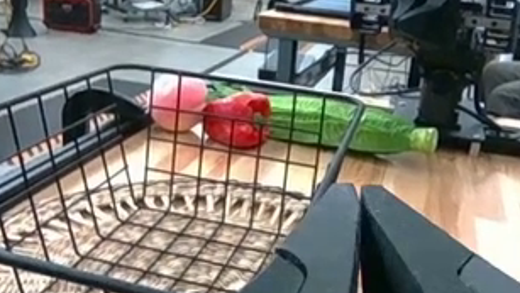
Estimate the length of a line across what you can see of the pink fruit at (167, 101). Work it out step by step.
True size ≈ 6.6 cm
Edges: (149, 99), (201, 107)
Apparent size = √((201 - 149)² + (107 - 99)²) = 53 px
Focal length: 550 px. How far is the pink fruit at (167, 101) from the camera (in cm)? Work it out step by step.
Depth = focal length × true size / apparent size = 550 × 6.6 / 53 = 68.5 cm
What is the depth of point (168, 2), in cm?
563.2
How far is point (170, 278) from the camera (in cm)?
41.0
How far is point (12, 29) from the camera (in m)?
4.441
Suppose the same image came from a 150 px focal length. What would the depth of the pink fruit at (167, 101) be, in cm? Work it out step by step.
Depth = focal length × true size / apparent size = 150 × 6.6 / 53 = 18.7 cm
